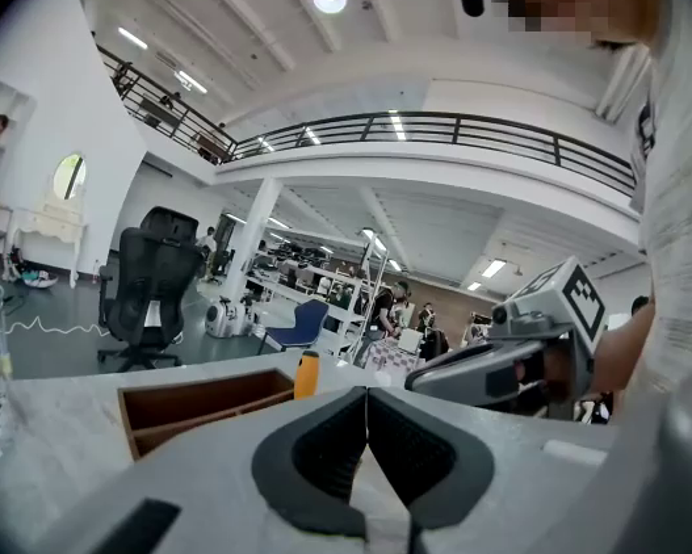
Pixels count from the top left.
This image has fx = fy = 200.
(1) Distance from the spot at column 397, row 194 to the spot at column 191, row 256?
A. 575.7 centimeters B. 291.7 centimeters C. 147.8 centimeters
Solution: B. 291.7 centimeters
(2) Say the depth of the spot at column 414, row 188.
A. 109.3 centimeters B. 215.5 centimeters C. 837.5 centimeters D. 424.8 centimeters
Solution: B. 215.5 centimeters
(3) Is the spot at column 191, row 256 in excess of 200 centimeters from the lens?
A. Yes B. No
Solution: B. No
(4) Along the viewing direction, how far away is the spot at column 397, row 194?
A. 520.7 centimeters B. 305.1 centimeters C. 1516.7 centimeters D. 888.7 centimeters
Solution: B. 305.1 centimeters
